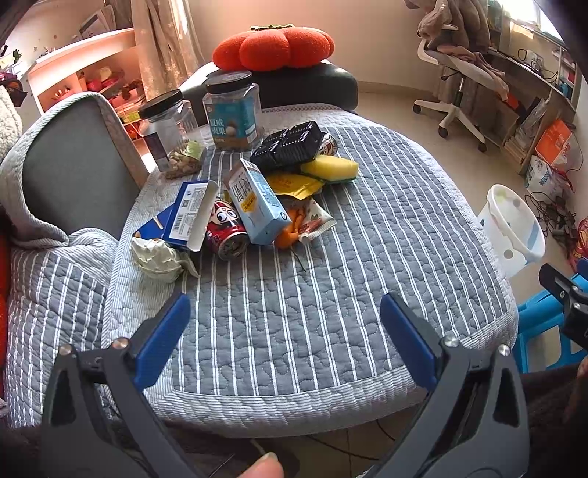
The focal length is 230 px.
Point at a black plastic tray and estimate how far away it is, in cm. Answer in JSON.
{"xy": [290, 145], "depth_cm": 32.2}
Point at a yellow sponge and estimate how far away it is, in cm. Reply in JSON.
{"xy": [334, 167], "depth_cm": 31.7}
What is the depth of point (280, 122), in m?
0.508
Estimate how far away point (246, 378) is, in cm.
20.5
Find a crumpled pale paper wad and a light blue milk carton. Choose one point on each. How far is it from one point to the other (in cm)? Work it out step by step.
Crumpled pale paper wad: pixel (156, 256), depth ≈ 23.7 cm
Light blue milk carton: pixel (257, 200), depth ≈ 27.9 cm
Gap across the image ≈ 13.6 cm
Depth gap = 27.9 - 23.7 = 4.2 cm
Straight-line distance = √(gap across the image² + depth gap²) = √(13.6² + 4.2²) = 14.2 cm
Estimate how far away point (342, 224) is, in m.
0.325
